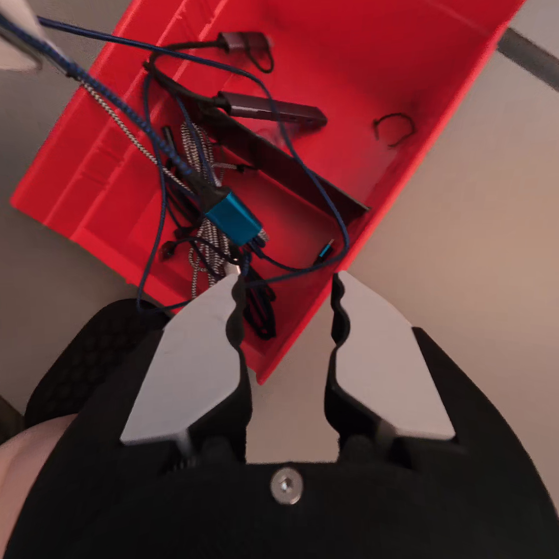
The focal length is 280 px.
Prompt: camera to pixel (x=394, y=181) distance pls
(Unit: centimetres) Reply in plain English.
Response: Roughly 18 cm.

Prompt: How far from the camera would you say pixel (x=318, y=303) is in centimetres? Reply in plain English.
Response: I'd say 17 cm.

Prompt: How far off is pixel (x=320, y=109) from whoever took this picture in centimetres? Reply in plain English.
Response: Around 28 cm.

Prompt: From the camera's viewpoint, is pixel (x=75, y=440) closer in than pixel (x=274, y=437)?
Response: Yes.

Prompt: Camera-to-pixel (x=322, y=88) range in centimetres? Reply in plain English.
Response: Somewhere near 28 cm.

